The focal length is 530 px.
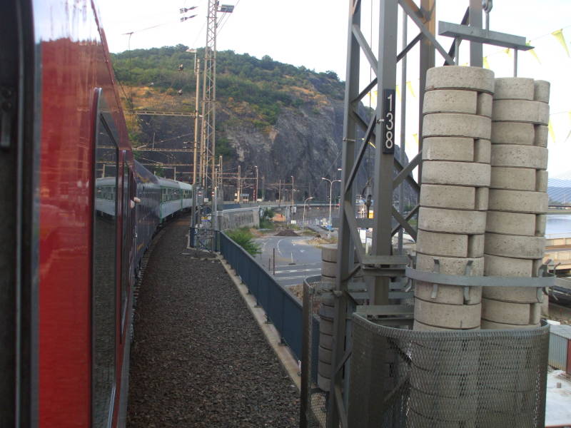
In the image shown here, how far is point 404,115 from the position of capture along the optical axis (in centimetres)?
482

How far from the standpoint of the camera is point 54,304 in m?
1.31

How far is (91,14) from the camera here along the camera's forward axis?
2.26m

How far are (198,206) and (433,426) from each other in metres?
23.6

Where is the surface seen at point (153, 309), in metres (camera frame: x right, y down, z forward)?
(-2.78, 2.01, 11.13)

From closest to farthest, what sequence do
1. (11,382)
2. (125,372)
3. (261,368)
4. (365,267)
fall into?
(11,382), (365,267), (125,372), (261,368)

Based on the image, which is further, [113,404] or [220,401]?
[220,401]

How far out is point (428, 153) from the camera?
3.12m

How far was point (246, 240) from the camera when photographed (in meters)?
32.5

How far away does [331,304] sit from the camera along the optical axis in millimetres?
4785

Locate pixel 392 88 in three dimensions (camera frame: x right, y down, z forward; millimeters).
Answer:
(769, -907, 3822)

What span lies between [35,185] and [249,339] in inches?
336

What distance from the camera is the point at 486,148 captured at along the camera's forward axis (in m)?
3.04

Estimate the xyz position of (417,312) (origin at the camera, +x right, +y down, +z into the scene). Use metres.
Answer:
(0.80, 0.60, 3.22)

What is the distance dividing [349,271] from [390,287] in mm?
452

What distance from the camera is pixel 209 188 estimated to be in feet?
108

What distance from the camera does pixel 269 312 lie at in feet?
33.5

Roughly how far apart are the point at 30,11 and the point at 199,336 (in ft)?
28.7

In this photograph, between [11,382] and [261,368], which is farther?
[261,368]

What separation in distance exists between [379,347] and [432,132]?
1267mm

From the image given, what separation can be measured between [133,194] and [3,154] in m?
8.41

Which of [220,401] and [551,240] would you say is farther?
[551,240]

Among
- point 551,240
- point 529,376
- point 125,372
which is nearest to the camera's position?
point 529,376
